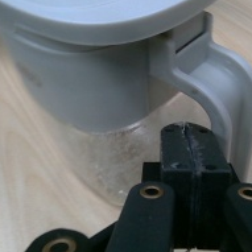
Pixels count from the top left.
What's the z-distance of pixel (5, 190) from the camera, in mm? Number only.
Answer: 181
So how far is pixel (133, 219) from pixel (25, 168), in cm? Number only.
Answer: 14.3
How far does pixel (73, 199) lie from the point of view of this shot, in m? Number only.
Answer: 0.170
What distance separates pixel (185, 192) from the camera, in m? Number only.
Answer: 0.076
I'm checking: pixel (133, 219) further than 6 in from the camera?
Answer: No
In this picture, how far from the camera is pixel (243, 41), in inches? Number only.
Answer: 9.8
